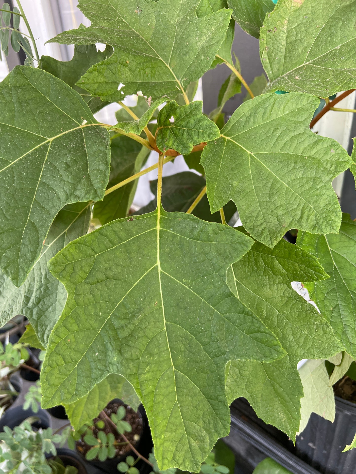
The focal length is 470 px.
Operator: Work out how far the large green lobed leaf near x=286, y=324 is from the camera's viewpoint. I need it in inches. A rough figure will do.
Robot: 16
